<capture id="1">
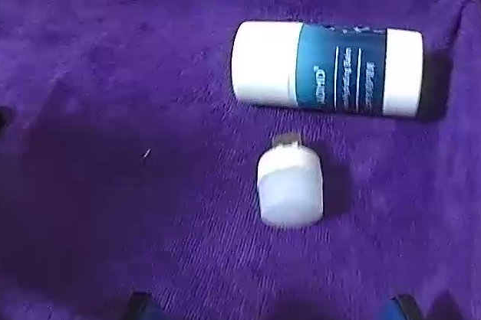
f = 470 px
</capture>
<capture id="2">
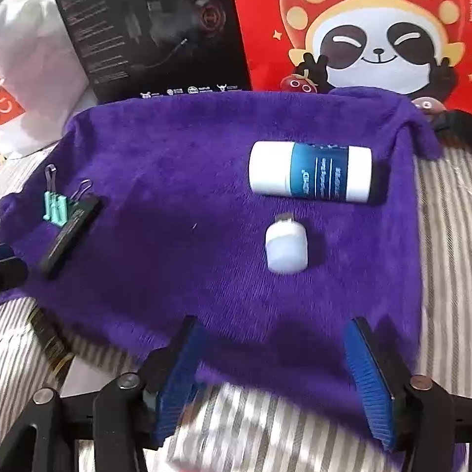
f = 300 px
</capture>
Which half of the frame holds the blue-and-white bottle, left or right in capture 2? right
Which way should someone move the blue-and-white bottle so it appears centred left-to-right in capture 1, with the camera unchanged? left
